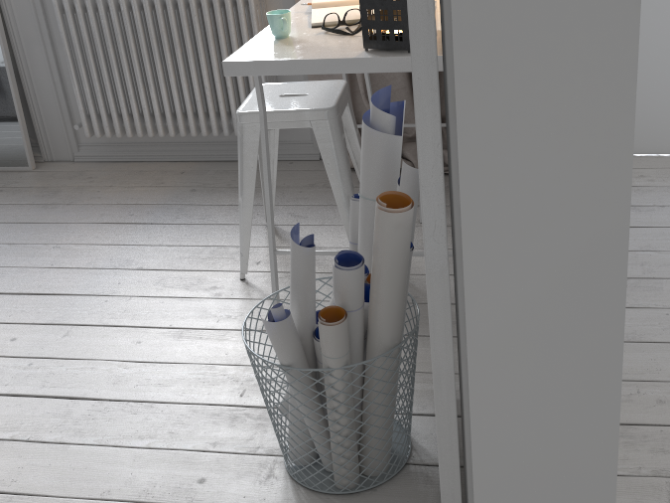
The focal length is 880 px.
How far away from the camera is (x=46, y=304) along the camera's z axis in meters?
2.80

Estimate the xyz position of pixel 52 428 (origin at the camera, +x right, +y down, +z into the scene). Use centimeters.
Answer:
(-69, 43, 221)

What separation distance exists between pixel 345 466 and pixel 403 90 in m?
1.84

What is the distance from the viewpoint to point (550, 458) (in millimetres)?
1346

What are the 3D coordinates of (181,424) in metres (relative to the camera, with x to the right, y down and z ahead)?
(-0.37, 0.42, 2.17)

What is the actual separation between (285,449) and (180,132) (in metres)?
2.07

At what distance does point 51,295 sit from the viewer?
285cm

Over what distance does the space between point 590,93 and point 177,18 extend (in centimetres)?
269

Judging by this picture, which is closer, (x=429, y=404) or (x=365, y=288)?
(x=365, y=288)

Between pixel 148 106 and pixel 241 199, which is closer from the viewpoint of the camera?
pixel 241 199

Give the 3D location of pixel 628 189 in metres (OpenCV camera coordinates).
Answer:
(0.38, -0.08, 1.12)

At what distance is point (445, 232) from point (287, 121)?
1.45 metres

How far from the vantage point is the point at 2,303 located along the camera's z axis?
2.84m

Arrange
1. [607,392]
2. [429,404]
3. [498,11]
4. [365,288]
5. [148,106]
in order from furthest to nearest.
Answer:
[148,106]
[429,404]
[365,288]
[607,392]
[498,11]

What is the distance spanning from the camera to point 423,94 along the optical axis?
114 centimetres

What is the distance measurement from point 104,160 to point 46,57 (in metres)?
0.48

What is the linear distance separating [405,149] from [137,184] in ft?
3.64

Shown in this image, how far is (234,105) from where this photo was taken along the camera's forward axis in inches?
141

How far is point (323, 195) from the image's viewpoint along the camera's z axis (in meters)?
3.36

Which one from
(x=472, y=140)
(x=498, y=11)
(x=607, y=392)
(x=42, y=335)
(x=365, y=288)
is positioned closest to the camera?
(x=498, y=11)

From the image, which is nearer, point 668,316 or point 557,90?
point 557,90

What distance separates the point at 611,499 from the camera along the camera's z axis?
136cm

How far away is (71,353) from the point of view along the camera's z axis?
2524mm
